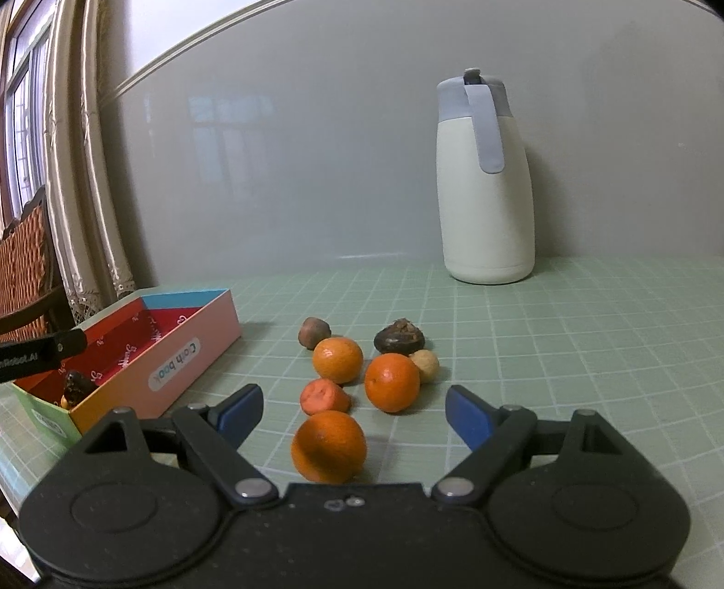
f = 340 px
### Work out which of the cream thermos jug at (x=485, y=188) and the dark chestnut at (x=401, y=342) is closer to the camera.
the dark chestnut

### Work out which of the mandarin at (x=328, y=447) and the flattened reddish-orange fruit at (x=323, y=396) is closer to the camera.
the mandarin

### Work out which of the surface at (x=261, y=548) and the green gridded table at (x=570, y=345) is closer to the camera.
the surface at (x=261, y=548)

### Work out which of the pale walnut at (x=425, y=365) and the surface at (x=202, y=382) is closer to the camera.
the pale walnut at (x=425, y=365)

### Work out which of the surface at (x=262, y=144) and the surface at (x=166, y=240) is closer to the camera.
the surface at (x=262, y=144)

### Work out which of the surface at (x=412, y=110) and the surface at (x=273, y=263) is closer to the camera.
the surface at (x=412, y=110)

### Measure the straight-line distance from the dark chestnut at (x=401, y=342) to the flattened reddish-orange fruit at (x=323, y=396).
around 8.6 centimeters

